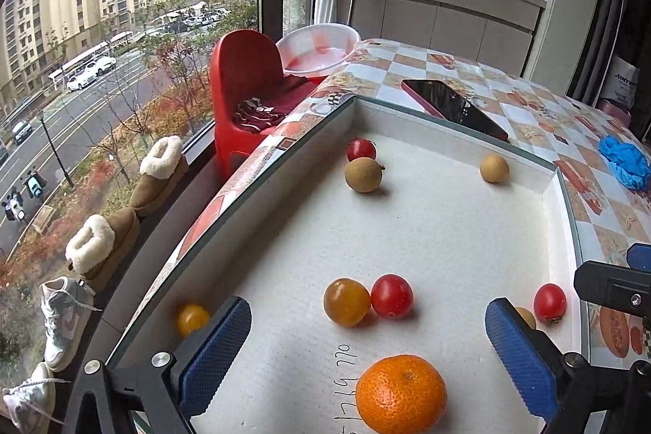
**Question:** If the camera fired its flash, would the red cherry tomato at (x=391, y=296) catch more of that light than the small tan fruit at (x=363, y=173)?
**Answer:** yes

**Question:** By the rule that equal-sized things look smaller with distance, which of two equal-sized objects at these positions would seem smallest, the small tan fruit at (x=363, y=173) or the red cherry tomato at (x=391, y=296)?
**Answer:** the small tan fruit

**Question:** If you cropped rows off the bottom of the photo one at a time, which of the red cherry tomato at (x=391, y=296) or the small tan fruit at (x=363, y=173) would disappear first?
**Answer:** the red cherry tomato

